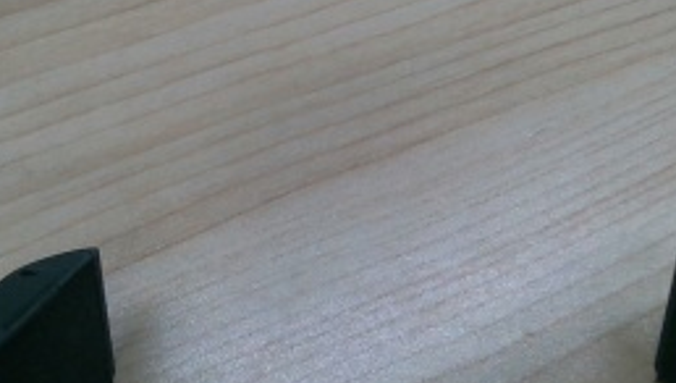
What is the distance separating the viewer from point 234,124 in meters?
0.12

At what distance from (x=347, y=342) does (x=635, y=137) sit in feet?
0.24

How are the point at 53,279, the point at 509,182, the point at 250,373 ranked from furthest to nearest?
the point at 509,182, the point at 250,373, the point at 53,279

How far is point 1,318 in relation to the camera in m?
0.06

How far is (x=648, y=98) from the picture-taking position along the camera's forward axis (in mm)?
125

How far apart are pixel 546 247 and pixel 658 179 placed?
29 mm

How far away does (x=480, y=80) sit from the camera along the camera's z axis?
0.414ft

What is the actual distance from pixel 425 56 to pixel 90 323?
0.09 meters

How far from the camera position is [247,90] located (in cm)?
12.3

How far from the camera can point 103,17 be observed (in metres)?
0.13

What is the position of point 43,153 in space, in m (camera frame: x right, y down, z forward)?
(-0.060, -0.008, 0.114)

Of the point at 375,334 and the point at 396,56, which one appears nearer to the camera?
the point at 375,334

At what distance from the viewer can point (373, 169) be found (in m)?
0.11

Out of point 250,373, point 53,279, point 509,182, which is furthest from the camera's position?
point 509,182

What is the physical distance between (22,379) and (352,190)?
2.63 inches

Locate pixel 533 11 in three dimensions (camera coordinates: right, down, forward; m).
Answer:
(0.046, -0.042, 0.137)

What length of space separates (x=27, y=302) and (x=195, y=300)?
3.8 centimetres

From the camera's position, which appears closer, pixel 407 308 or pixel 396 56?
pixel 407 308

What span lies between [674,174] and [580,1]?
4.9 centimetres

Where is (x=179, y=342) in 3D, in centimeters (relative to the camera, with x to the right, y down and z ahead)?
(-2.7, 2.6, 9.5)

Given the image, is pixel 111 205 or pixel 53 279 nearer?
pixel 53 279

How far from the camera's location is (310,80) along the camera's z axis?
12.5 centimetres

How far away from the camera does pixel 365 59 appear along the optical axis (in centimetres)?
12.9
